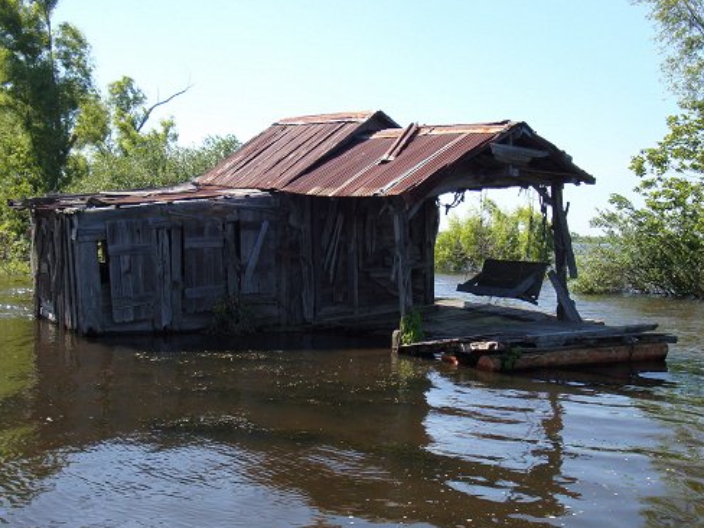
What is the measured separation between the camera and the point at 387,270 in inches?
675

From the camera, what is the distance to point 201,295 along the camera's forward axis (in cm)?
1610

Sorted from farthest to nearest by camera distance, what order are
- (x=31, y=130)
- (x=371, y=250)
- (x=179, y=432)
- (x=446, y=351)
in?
(x=31, y=130) → (x=371, y=250) → (x=446, y=351) → (x=179, y=432)

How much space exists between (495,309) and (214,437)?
28.7 ft

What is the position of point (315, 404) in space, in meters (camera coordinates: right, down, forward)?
(-0.44, 1.67, 10.66)

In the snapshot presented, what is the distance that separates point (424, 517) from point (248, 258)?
10.2 meters

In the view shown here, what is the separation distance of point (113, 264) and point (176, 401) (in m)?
5.11

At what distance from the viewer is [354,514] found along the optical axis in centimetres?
681

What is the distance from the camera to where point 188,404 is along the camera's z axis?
10.6m

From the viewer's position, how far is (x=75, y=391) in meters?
11.1

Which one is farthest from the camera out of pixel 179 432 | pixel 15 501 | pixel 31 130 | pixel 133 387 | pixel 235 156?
pixel 31 130

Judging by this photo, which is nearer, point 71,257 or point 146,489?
point 146,489

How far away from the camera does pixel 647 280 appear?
2707cm

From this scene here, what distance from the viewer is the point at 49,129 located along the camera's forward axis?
37.3 meters

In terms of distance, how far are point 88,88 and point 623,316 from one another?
26.4m

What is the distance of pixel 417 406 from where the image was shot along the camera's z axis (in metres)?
10.8

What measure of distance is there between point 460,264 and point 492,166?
779 inches

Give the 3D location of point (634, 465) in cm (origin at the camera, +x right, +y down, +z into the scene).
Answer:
(261, 186, 834)

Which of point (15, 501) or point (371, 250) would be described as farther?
point (371, 250)

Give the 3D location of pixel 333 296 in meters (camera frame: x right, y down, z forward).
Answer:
(-0.35, 0.63, 17.29)

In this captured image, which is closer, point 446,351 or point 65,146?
point 446,351

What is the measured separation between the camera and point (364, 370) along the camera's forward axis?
13091 mm

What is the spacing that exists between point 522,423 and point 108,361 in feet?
21.3
